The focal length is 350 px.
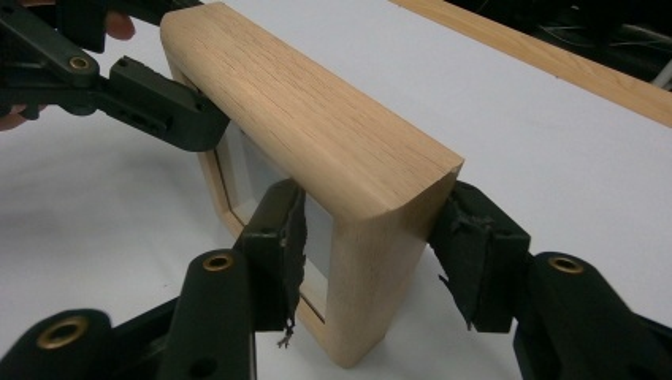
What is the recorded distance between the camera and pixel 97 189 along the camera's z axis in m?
0.233

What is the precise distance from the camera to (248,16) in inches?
15.82

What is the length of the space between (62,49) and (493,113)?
277 millimetres

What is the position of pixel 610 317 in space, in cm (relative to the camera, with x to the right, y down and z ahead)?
(4.3, 2.0, 5.4)

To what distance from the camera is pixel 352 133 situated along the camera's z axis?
0.260ft

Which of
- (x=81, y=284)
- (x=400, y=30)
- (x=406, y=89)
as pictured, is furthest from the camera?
(x=400, y=30)

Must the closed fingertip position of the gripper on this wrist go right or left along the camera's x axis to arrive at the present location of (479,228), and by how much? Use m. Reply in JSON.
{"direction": "right", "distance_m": 0.022}

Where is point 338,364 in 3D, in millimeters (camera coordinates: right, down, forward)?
(1, 81, 158)

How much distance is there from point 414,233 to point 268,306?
3.7 cm

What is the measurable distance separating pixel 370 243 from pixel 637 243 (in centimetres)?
21.7

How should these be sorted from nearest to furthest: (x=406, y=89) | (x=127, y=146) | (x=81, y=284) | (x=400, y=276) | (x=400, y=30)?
(x=400, y=276)
(x=81, y=284)
(x=127, y=146)
(x=406, y=89)
(x=400, y=30)

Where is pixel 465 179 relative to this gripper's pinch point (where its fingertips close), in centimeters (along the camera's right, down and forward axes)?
(8.0, -1.3, 12.3)

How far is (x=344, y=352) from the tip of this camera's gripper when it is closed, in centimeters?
5.8

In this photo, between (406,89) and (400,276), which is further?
(406,89)

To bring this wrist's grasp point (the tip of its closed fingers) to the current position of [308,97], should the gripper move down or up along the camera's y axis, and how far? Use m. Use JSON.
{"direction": "up", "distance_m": 0.031}

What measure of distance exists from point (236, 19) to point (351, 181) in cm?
9.6

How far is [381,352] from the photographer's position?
16.5 centimetres

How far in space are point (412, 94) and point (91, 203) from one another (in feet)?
0.842

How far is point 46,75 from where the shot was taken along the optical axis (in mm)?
106

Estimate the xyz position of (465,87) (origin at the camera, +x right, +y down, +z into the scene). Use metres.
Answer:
(0.115, -0.090, 0.304)

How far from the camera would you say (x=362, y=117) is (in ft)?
0.274

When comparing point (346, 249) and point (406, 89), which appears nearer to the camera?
point (346, 249)

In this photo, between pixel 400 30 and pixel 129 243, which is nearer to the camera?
pixel 129 243

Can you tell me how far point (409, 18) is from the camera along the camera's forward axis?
39.2 cm

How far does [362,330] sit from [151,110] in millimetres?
103

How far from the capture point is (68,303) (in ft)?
0.598

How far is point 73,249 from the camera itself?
0.666ft
